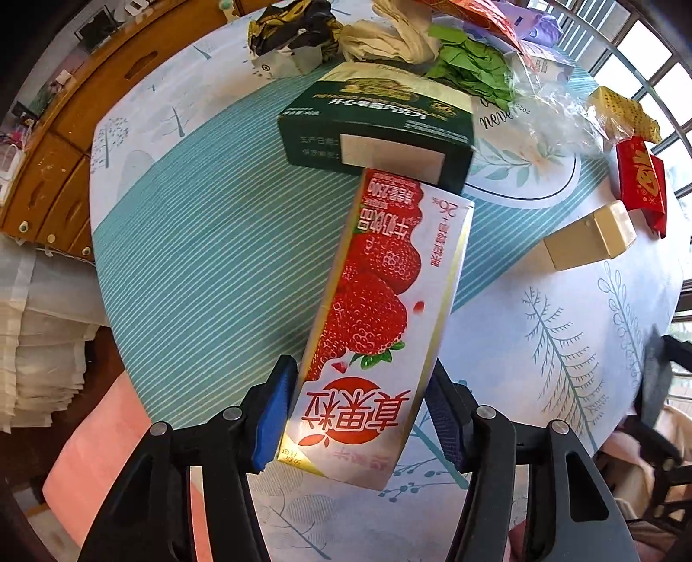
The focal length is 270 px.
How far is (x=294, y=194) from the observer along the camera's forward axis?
0.152m

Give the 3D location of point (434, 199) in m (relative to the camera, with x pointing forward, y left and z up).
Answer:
(0.106, -0.036, 0.040)

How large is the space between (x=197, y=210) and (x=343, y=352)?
5.48 inches

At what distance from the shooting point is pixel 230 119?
163mm

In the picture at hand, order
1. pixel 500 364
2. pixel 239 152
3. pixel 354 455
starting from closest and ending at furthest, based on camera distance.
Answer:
pixel 354 455, pixel 500 364, pixel 239 152

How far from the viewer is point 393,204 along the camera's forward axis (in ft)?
0.349

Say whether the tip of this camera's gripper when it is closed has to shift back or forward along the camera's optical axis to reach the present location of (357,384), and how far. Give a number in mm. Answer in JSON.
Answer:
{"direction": "back", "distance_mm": 33}

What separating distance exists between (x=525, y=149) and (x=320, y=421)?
8.64 inches

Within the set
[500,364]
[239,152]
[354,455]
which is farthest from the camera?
[239,152]

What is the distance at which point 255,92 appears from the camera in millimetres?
168

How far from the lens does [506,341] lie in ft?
0.427

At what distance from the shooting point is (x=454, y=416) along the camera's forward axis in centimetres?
7.0

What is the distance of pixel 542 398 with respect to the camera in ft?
0.405

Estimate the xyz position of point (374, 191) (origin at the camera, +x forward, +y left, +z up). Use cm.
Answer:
(10.8, -0.9, 4.3)

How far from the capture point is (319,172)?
0.504ft

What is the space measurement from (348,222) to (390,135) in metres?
0.050

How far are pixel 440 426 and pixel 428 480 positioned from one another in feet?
0.242

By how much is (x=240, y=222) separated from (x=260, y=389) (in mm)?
107

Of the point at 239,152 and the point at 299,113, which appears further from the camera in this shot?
the point at 239,152

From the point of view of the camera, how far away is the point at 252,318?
0.467 feet

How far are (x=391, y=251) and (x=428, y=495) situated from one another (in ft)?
0.458

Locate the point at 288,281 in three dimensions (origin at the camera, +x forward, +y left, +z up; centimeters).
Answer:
(14.5, 3.5, 0.6)

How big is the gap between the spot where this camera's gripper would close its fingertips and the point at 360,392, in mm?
34

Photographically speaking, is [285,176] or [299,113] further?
[285,176]

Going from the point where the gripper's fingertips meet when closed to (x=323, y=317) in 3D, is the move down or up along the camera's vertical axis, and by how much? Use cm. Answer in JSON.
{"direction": "up", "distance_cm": 2.5}

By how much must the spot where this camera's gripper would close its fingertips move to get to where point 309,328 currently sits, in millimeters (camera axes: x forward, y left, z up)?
(10, 22, 16)
